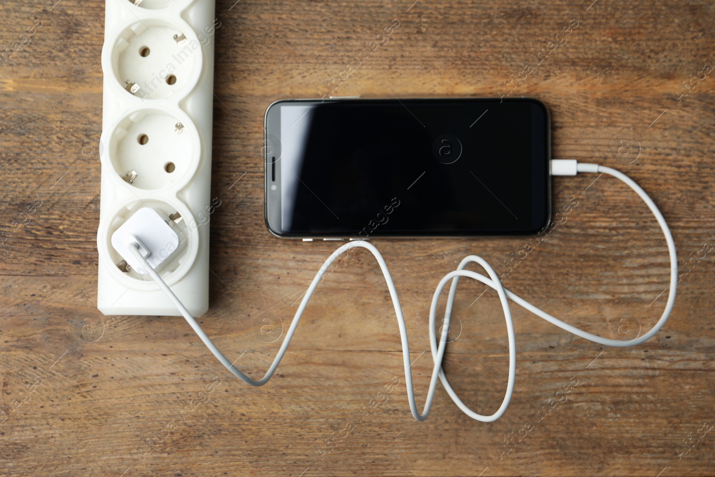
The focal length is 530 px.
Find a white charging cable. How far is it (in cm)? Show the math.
Pixel: (450, 301)
Endpoints: (201, 339), (677, 275)
Size in the image = sqrt((677 - 201)^2 + (339 - 275)^2) = 480 px
Physical size: about 23.1 cm
Depth = focal length * physical size / size in the image = 530 * 23.1 / 480 = 25.5 cm
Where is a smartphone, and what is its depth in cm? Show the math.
Pixel: (405, 166)
Endpoints: (266, 169), (547, 166)
Size in the image = sqrt((547 - 266)^2 + (169 - 166)^2) = 281 px
Physical size: about 14.8 cm
Depth = focal length * physical size / size in the image = 530 * 14.8 / 281 = 27.9 cm
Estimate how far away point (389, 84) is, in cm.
28.4
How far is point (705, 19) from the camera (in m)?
0.285
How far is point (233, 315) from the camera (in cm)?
27.8
